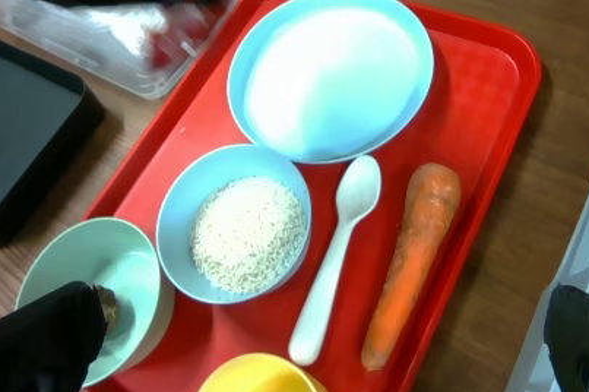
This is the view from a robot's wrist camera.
### If the gripper sweeps from the far right of the camera view to the far left, does it pass the carrot before or after passing its current position?
Before.

### To blur out the carrot for privacy, which half of the image should I blur, left or right?
Right.

### Would you be wrong to say the red tray seen at (461, 135) is in neither the centre nor the left of the picture?
No.

